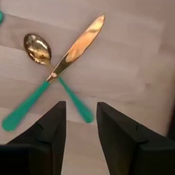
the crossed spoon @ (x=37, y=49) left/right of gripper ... left
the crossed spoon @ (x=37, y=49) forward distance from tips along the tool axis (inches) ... 6.8
